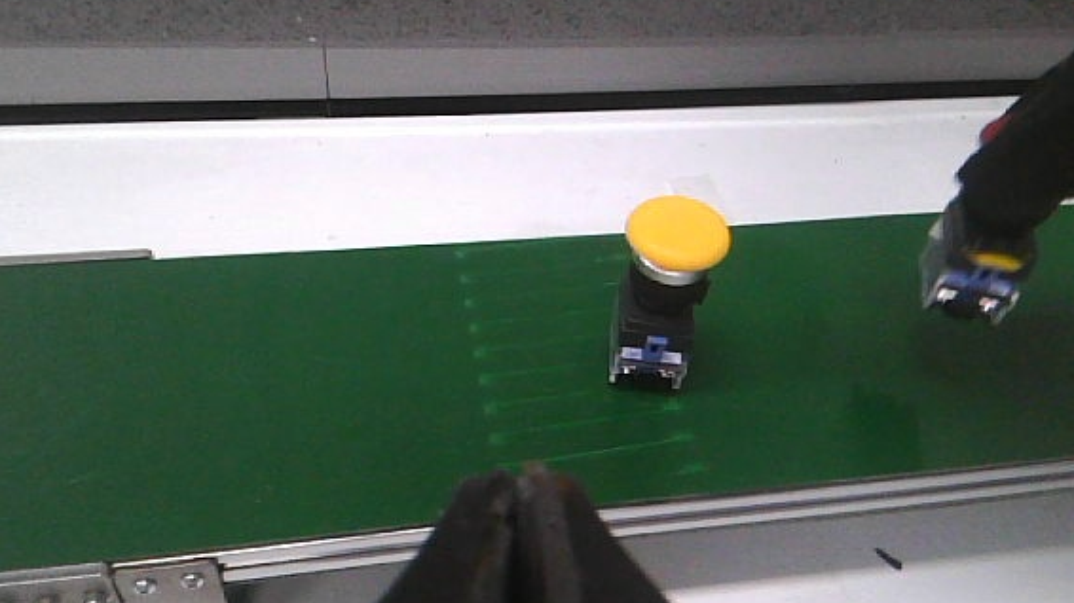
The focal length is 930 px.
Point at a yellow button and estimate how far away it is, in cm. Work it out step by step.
Location: (674, 232)
Edges: (627, 233), (729, 233)
Apparent span = 729 - 627 = 102 px
Real span ≈ 3.7 cm
Depth = focal length · real span / apparent span = 930 · 3.7 / 102 = 33.7 cm
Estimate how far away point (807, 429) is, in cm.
37.1
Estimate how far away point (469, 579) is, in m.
0.087
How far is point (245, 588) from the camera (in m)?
0.379
